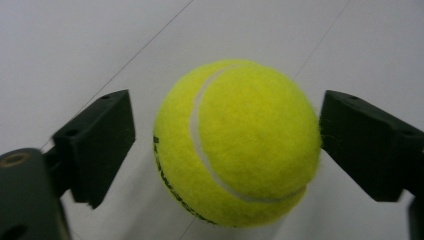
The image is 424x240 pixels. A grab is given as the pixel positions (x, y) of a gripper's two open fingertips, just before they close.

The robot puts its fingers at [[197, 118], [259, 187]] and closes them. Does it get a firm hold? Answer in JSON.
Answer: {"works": false, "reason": "too_narrow"}

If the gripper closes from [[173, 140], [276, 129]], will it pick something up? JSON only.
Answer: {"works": false, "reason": "too_narrow"}

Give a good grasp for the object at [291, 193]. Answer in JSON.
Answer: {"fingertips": [[146, 103], [324, 197]]}

